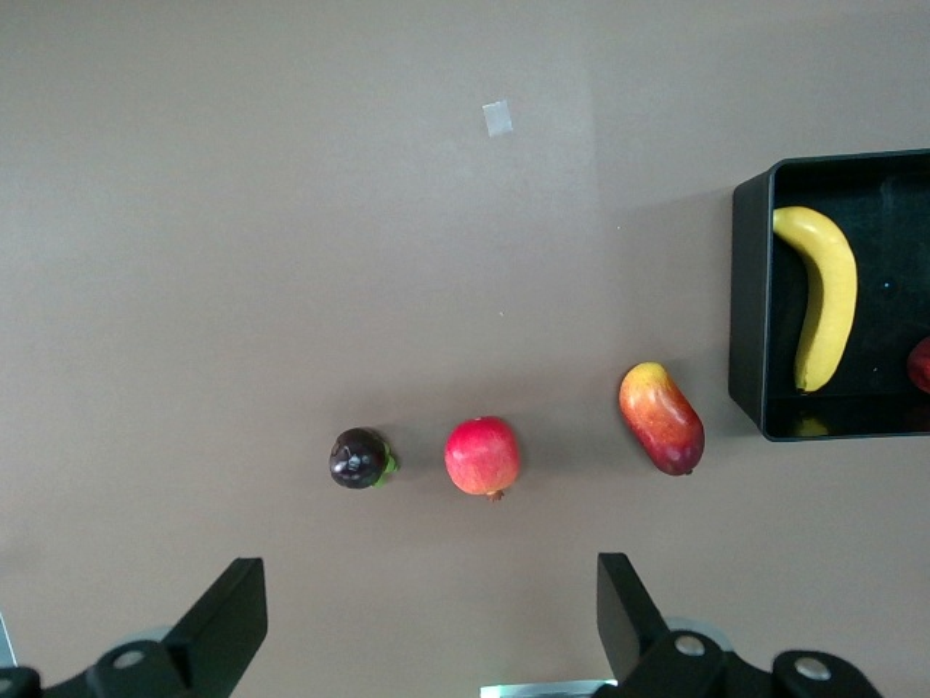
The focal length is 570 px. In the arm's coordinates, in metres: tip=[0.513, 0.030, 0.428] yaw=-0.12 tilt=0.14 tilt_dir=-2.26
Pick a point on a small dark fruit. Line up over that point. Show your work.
Small dark fruit: pixel (358, 458)
Spot straight below the gripper: (490, 330)
Gap right in the picture ≈ -0.134 m
Gap up in the picture ≈ -0.123 m
Picture right, in the arm's axes = (cos(yaw), sin(yaw)) = (cos(-0.12), sin(-0.12)) = (0.993, -0.120)
Picture up, in the arm's axes = (-sin(yaw), cos(yaw)) = (0.120, 0.993)
Move = gap right · picture right + gap up · picture up = -0.134 · (0.993, -0.120) + (-0.123) · (0.120, 0.993) = (-0.148, -0.106) m
Goal = tip + move = (0.513, 0.030) + (-0.148, -0.106) = (0.365, -0.076) m
Length of the move = √((-0.148)² + (-0.106)²) = 0.182 m
Lined up to begin with (within 0.02 m)? 0.182 ≥ 0.02, so no
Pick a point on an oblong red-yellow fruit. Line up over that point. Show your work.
Oblong red-yellow fruit: pixel (661, 418)
Spot straight below the gripper: (490, 330)
Gap right in the picture ≈ 0.167 m
Gap up in the picture ≈ -0.079 m
Picture right, in the arm's axes = (cos(yaw), sin(yaw)) = (cos(-0.12), sin(-0.12)) = (0.993, -0.120)
Picture up, in the arm's axes = (-sin(yaw), cos(yaw)) = (0.120, 0.993)
Move = gap right · picture right + gap up · picture up = 0.167 · (0.993, -0.120) + (-0.079) · (0.120, 0.993) = (0.156, -0.098) m
Goal = tip + move = (0.513, 0.030) + (0.156, -0.098) = (0.669, -0.068) m
Length of the move = √(0.156² + (-0.098)²) = 0.184 m
Lined up to begin with (within 0.02 m)? 0.184 ≥ 0.02, so no
